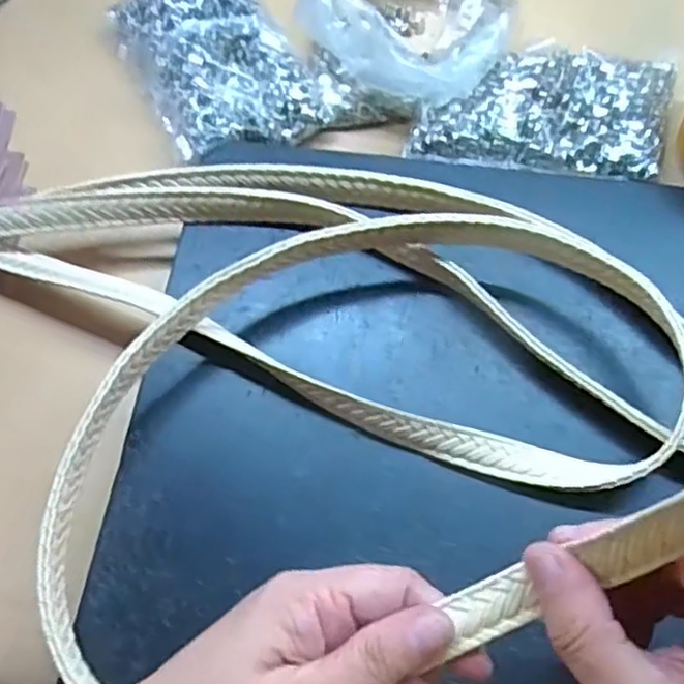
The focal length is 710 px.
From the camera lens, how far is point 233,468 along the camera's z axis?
1.083ft

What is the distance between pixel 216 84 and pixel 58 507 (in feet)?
0.815

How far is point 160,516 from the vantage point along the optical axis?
32.2cm

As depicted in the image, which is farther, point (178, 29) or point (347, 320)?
point (178, 29)

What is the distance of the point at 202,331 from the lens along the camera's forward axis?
0.345 m

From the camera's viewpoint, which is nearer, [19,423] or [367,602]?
[367,602]

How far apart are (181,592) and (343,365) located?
0.127 metres

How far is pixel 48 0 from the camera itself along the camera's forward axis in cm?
49.5

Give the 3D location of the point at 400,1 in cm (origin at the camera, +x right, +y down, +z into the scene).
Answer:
(3.9, -21.2, 47.0)

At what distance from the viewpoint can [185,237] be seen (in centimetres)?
38.8

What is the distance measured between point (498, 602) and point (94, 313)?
0.931ft

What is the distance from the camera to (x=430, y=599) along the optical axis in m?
0.235

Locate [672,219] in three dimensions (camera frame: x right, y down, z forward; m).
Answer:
(0.177, -0.065, 0.373)

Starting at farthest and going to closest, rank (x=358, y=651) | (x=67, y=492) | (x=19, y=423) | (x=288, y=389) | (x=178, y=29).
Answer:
(x=178, y=29)
(x=19, y=423)
(x=288, y=389)
(x=67, y=492)
(x=358, y=651)

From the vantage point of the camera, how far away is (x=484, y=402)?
335 millimetres

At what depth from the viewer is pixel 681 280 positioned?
35.2 centimetres

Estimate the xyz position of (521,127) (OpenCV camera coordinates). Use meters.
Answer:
(0.101, -0.118, 0.402)

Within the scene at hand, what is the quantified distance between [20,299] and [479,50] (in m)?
0.286

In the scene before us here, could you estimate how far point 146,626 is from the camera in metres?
0.298

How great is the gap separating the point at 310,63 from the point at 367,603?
1.062 feet

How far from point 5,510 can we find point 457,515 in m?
0.228

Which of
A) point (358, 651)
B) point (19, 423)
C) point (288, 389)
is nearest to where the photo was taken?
point (358, 651)

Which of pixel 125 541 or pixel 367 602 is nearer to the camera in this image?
pixel 367 602
